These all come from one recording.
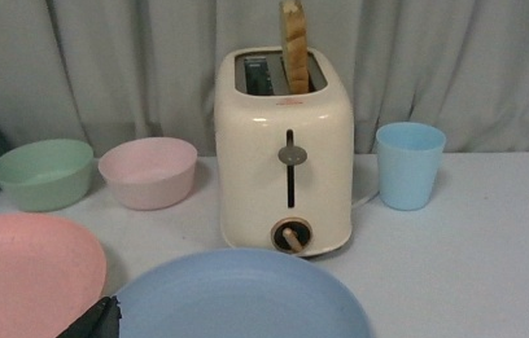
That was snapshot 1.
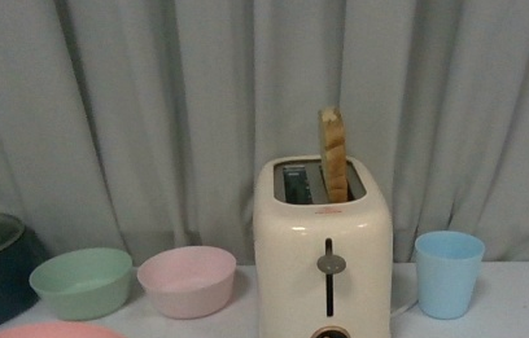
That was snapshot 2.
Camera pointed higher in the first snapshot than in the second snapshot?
No.
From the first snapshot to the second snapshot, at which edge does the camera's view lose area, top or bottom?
Bottom.
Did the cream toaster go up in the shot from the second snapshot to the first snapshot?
Yes.
